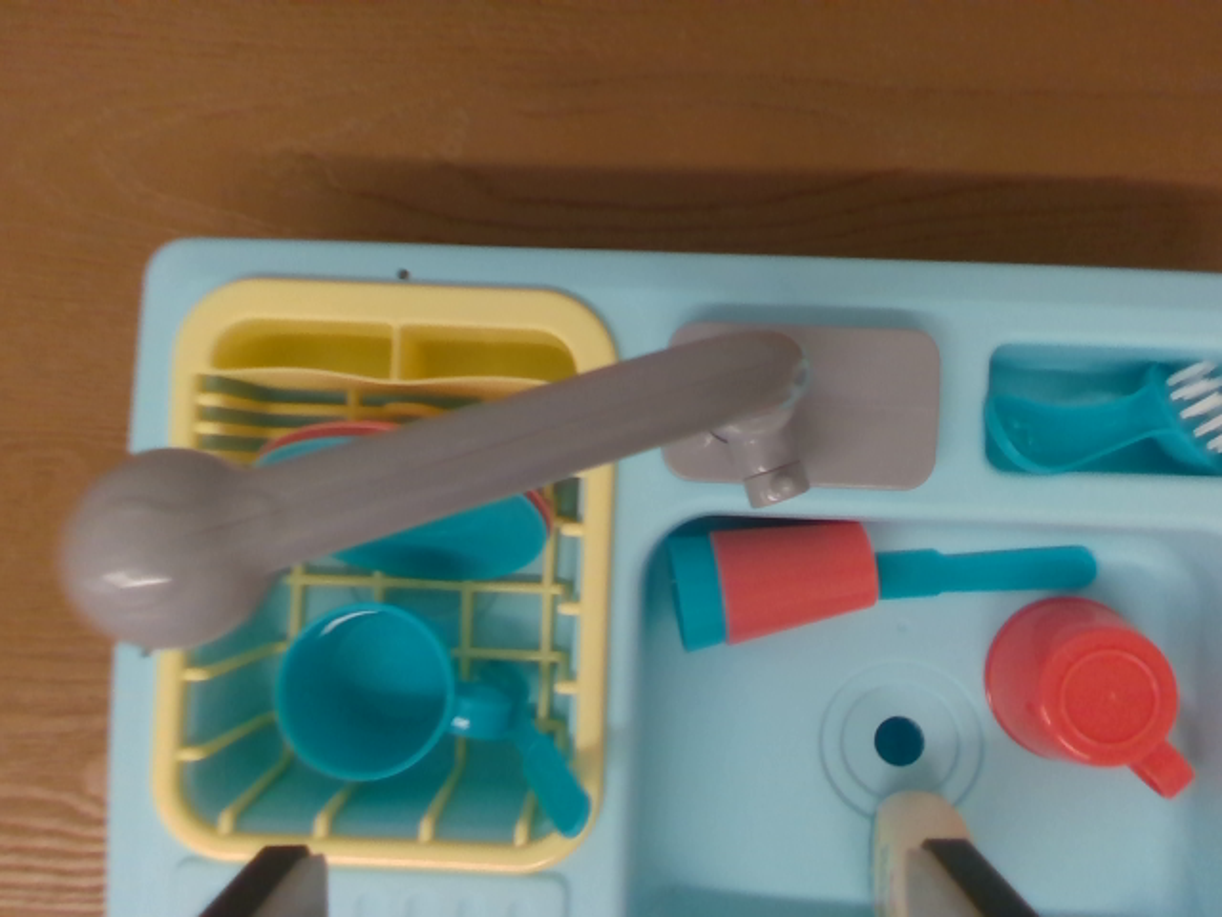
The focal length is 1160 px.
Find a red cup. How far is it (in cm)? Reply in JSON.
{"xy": [1079, 686], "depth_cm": 38.4}
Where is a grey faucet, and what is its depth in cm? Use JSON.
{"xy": [180, 539], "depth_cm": 17.9}
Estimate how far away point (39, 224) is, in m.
0.488
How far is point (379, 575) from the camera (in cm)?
42.6
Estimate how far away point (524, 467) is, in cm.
20.5
